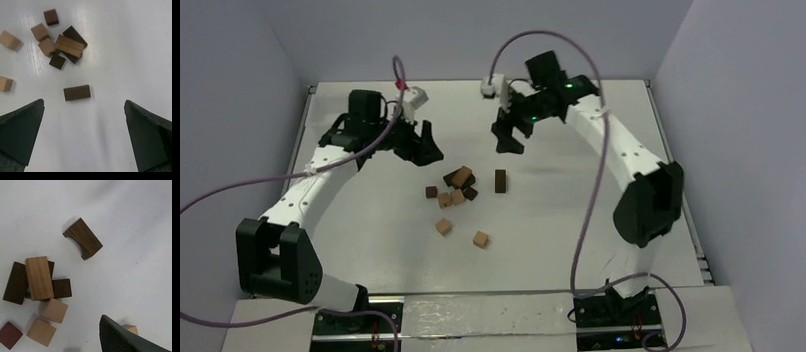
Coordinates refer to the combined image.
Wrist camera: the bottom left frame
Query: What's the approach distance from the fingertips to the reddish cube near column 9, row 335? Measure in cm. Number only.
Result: 6.2
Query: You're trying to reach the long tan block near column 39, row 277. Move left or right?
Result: left
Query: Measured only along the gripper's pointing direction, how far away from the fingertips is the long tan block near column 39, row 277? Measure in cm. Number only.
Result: 11.9
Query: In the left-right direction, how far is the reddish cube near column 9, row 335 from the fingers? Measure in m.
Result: left 0.061
